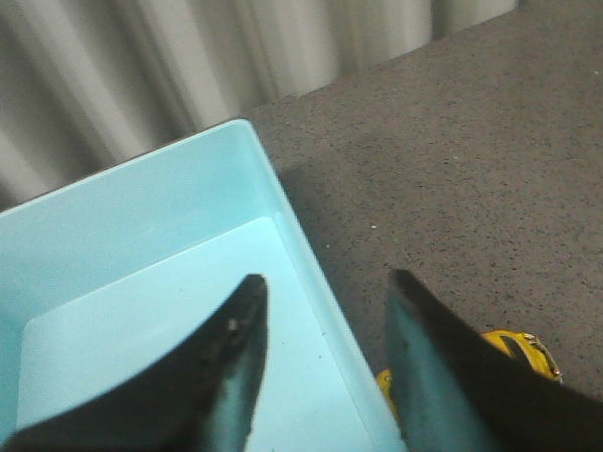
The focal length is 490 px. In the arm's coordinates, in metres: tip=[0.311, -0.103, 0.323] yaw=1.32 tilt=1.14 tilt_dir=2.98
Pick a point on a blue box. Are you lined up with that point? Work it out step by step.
Blue box: pixel (119, 260)
Spot straight below the gripper: below the image
Offset right in the image ≈ -0.189 m
Offset up in the image ≈ 0.174 m
Image right, in the arm's axes = (cos(yaw), sin(yaw)) = (cos(1.32), sin(1.32)) = (0.248, 0.969)
Image up, in the arm's axes = (-sin(yaw), cos(yaw)) = (-0.969, 0.248)
Move = offset right × image right + offset up × image up = -0.189 × (0.248, 0.969) + 0.174 × (-0.969, 0.248) = (-0.215, -0.140) m
New position = tip + move = (0.311, -0.103) + (-0.215, -0.140) = (0.096, -0.243) m
Length of the move = √((-0.215)² + (-0.140)²) = 0.257 m
Lined up (within 0.02 m)? 0.257 ≥ 0.02, so no
